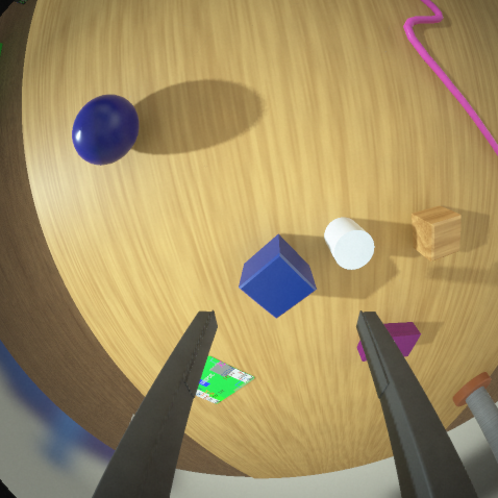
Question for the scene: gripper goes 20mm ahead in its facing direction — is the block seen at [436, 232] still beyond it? Yes.
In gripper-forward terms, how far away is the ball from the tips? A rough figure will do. 25mm.
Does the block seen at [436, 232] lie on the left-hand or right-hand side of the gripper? Right.
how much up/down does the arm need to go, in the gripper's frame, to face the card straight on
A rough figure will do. Down 147mm.
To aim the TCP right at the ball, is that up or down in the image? Up.
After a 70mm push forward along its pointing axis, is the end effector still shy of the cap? No.
